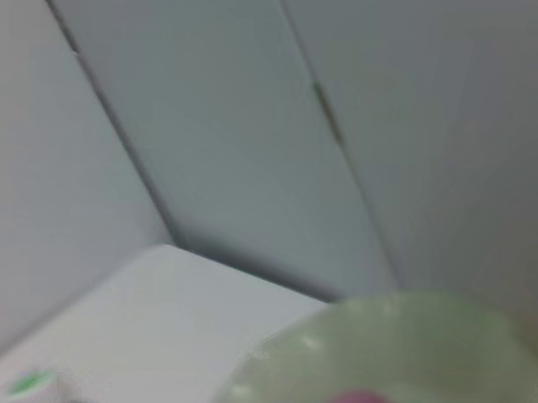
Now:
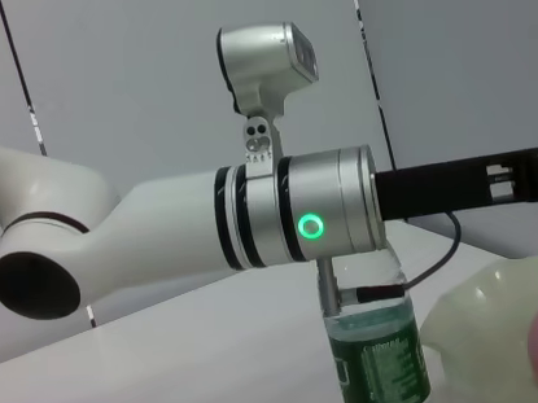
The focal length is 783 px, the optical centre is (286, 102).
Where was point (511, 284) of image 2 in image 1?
[274, 368]
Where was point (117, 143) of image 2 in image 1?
out of view
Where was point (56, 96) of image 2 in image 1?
out of view
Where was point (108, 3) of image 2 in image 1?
out of view
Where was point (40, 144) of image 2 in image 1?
out of view
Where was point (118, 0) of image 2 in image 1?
out of view
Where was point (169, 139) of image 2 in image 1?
out of view
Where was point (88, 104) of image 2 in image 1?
out of view
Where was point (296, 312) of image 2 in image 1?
out of view
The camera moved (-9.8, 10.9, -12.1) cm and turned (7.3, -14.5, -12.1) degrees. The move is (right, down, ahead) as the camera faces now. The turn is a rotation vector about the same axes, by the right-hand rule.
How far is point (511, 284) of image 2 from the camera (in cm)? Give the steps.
Match in image 1: (274, 368)
Lens distortion: small
Without the rotation = (274, 368) rotated by (-7.3, 14.5, 12.1) degrees = (407, 504)
Disparity in y = 504 − 284 = 220 px
Pixels from centre = 504 − 102 = 402 px
Depth = (focal length × move down − pixels from centre × move ahead) ÷ disparity = (783 × 10.9 − 402 × (-12.1)) ÷ 220 = (8534.7 − (-4864.2)) ÷ 220 = 13398.9 ÷ 220 = 60.9 cm
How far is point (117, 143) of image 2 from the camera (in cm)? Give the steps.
Match in image 1: out of view, so can't triangulate
Depth ≈ 87.5 cm
